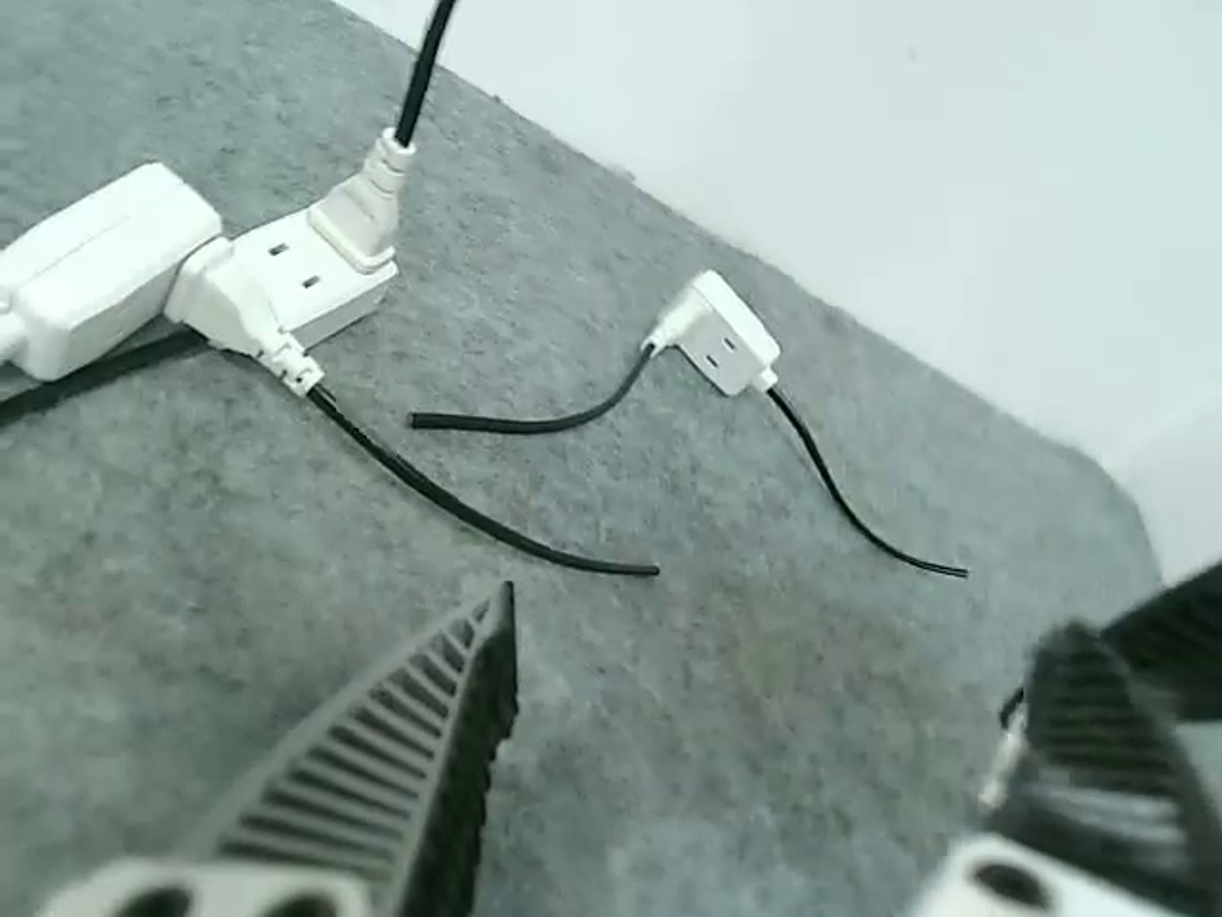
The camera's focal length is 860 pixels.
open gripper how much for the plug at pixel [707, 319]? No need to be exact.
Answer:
34 millimetres.
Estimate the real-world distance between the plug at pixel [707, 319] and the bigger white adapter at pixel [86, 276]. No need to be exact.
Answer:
242 millimetres.
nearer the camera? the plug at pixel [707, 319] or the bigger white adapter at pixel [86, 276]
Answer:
The bigger white adapter.
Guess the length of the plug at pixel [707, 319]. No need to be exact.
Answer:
50 millimetres.
